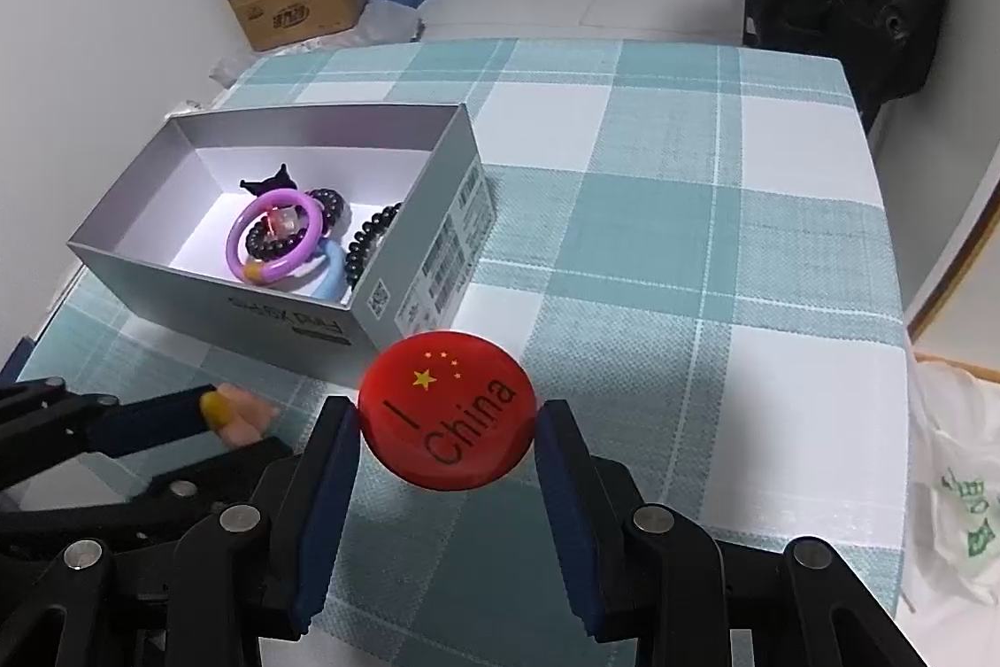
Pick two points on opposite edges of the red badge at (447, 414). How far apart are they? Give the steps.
True size ~ 3.8 cm
Edges: (447, 331), (447, 490)
Size in pixels = 490 - 331 = 159 px
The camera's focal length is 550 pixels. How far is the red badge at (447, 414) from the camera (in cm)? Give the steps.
Distance = focal length * true size / size in pixels = 550 * 3.8 / 159 = 13.1 cm
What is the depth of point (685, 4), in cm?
109.9
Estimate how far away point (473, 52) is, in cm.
34.6
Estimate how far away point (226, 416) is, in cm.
17.6
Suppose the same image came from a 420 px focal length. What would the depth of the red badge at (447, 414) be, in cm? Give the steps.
Distance = focal length * true size / size in pixels = 420 * 3.8 / 159 = 10.0 cm
